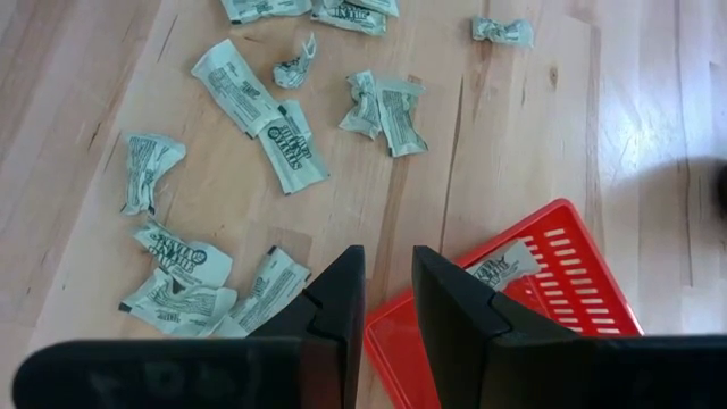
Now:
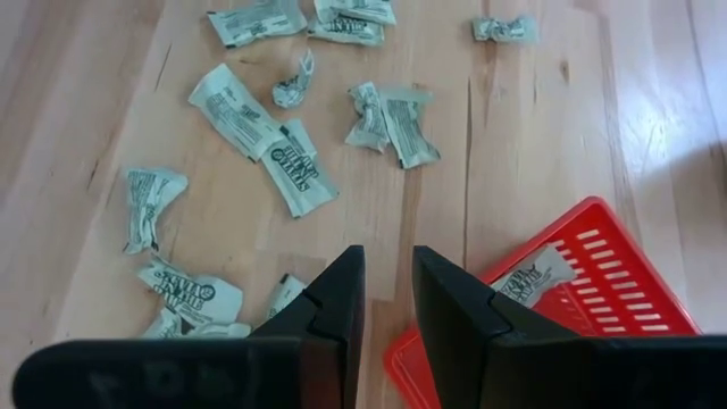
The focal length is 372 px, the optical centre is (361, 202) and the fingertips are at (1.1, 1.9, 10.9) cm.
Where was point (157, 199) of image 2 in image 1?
[156, 165]
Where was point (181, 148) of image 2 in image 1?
[181, 118]
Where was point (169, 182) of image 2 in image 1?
[169, 150]
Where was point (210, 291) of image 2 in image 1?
[202, 256]
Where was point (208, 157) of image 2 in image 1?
[207, 129]
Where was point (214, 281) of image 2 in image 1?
[206, 246]
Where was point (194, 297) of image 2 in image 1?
[187, 260]
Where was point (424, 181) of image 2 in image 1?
[410, 170]
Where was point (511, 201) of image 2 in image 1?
[489, 196]
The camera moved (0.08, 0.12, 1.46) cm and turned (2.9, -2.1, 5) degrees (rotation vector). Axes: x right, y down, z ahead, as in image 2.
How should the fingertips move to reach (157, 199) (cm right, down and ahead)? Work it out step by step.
In image 1: (156, 165)
Lens distortion: small
With the camera's turn undone = (156, 165) rotated by (-2.9, 2.1, -5) degrees = (172, 201)
Shift in x = 172 - 157 = 15 px
Pixels from centre = 172 - 361 = -189 px
Depth = (focal length × move right - pixels from centre × move ahead) / shift = (372 × 0.08 - (-189) × 1.46) / 15 = (29.76 - (-275.94)) / 15 = 305.7 / 15 = 20.4 cm
Right of the camera = (x - centre x) × depth / focal length = (157 - 361) × 20.4 / 372 = -11.2 cm
Down from the camera = (y - centre y) × depth / focal length = (199 - 202) × 20.4 / 372 = -0.2 cm
Offset = (right, down, depth) - fingertips = (-11.2, -0.2, 20.4) - (1.1, 1.9, 10.9) = (-12.3, -2.1, 9.5) cm
Between the fingers? no
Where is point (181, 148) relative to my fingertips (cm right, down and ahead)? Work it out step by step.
In image 1: (181, 118)
Lens distortion: small
With the camera's turn undone = (181, 118) rotated by (-2.9, 2.1, -5) degrees = (193, 154)
Shift in x = 193 - 181 = 12 px
Pixels from centre = 193 - 361 = -168 px
Depth = (focal length × move right - pixels from centre × move ahead) / shift = (372 × 0.08 - (-168) × 1.46) / 12 = (29.76 - (-245.28)) / 12 = 275.04 / 12 = 22.9 cm
Right of the camera = (x - centre x) × depth / focal length = (181 - 361) × 22.9 / 372 = -11.1 cm
Down from the camera = (y - centre y) × depth / focal length = (148 - 202) × 22.9 / 372 = -3.3 cm
Offset = (right, down, depth) - fingertips = (-11.1, -3.3, 22.9) - (1.1, 1.9, 10.9) = (-12.2, -5.2, 12.0) cm
Between the fingers? no
